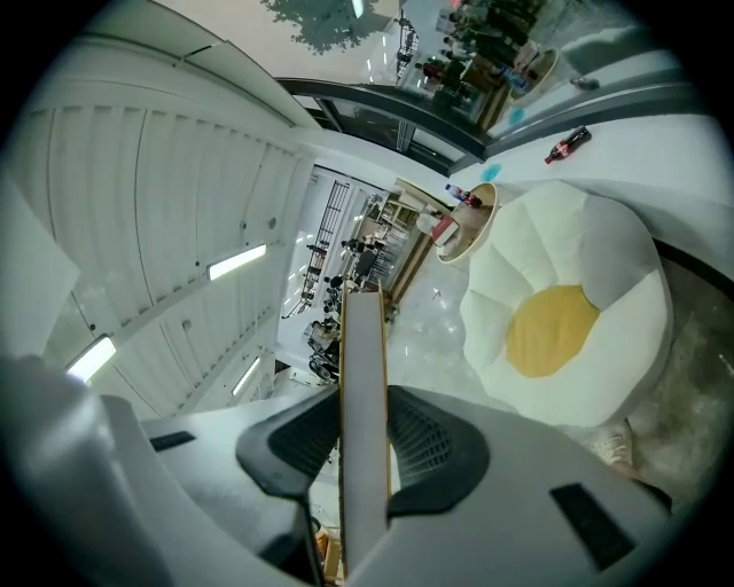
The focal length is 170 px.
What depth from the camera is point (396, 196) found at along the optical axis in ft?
9.21

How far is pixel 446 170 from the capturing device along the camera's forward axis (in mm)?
1491

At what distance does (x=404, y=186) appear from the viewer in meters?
2.06

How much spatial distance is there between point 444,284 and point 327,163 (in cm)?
274.0

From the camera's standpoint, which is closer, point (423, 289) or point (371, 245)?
point (423, 289)

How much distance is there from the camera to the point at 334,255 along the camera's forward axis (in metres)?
5.55

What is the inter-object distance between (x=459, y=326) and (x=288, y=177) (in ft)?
10.07

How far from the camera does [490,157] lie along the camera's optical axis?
75.0cm

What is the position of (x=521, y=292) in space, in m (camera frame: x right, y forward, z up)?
(0.517, 0.475, 0.012)

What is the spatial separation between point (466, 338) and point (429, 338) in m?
0.87

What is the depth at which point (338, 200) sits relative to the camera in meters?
5.07

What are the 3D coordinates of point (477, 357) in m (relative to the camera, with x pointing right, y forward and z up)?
(0.503, 0.697, -0.277)

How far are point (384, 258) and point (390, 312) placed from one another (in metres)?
1.43

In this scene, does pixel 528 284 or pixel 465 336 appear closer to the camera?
pixel 528 284

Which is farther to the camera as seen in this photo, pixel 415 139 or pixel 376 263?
pixel 376 263

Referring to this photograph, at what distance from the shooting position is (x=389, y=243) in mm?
3844

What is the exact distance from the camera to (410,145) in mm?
1418
